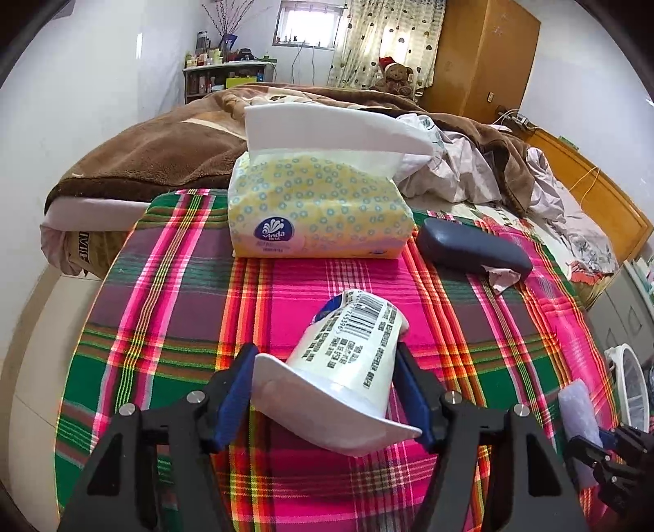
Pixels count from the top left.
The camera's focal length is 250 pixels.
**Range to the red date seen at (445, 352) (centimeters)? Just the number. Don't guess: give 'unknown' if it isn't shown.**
unknown

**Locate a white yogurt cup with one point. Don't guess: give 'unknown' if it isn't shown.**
(352, 348)

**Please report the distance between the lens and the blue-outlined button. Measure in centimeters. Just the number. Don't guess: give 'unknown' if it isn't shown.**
unknown

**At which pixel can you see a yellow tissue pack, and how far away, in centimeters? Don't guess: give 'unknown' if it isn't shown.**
(319, 205), 15.9 centimeters

